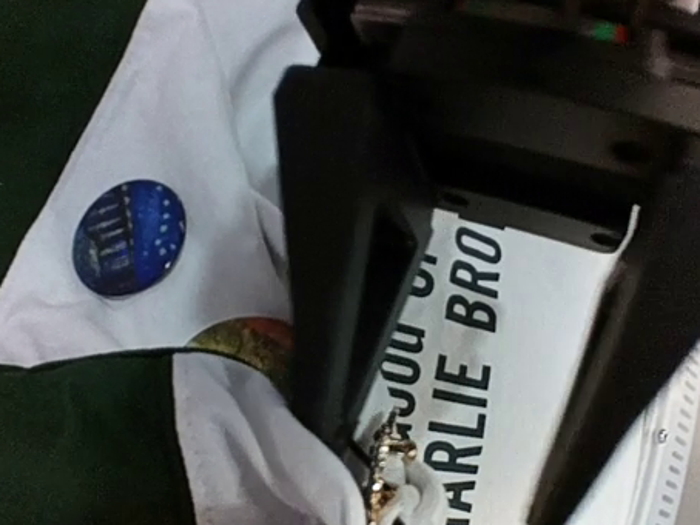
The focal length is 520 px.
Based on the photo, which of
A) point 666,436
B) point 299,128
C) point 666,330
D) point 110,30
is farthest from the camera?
point 666,436

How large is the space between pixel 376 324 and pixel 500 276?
0.498ft

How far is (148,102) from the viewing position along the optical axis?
0.612ft

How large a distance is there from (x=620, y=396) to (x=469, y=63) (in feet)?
0.192

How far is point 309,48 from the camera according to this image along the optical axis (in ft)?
0.760

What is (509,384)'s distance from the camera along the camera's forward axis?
24.1 centimetres

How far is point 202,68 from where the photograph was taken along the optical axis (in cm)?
19.9

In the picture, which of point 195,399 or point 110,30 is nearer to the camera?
point 195,399

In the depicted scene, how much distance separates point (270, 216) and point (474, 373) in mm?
117

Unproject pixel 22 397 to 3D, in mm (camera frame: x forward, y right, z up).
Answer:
(104, -77, -31)

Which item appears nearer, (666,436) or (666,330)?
(666,330)

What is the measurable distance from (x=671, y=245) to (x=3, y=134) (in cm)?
20.9

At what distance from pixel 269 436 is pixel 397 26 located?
0.082 metres

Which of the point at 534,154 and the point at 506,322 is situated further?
the point at 506,322

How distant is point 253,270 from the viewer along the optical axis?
0.603 feet

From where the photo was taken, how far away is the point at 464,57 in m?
0.081

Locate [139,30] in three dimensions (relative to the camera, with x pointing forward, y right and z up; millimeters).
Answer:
(184, -84, 93)

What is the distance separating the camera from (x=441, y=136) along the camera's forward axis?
0.355 feet

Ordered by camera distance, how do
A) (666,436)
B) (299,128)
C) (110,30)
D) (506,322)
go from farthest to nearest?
(666,436) → (506,322) → (110,30) → (299,128)

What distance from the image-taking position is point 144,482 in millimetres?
97

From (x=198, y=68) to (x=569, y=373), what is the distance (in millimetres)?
236

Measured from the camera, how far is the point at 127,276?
6.77 inches

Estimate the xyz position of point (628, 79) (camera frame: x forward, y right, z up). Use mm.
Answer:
(71, 44, 29)
